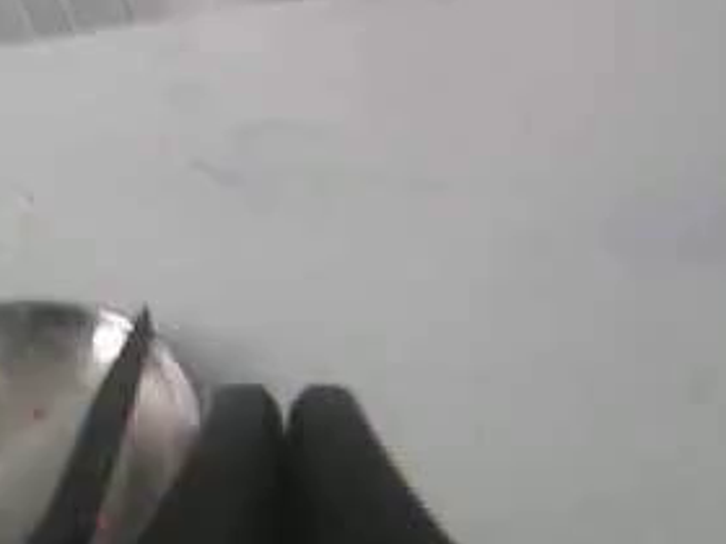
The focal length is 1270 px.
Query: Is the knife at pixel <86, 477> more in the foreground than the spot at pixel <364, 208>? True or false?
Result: true
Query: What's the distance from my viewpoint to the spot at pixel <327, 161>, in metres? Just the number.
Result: 0.623
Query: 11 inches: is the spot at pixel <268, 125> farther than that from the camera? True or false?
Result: true
